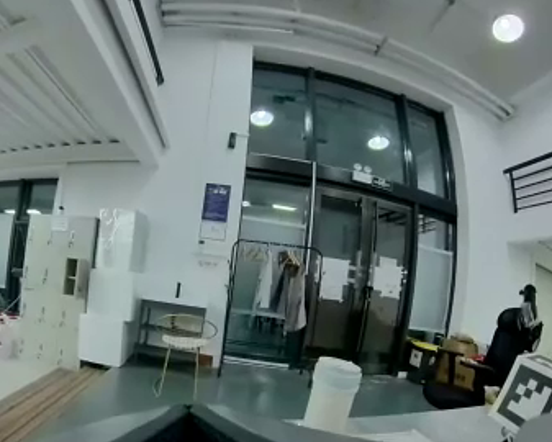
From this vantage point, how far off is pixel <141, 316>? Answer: 7.0 ft
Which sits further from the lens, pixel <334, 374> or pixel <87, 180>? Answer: Pixel <87, 180>
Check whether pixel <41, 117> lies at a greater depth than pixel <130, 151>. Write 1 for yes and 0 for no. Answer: 0
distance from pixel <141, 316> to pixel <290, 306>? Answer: 5.1 ft
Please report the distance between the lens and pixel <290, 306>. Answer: 8.1 ft
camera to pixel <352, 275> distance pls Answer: 10.7 ft
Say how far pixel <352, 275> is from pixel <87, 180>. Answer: 11.6 ft
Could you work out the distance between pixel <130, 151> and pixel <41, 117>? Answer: 3.5 ft
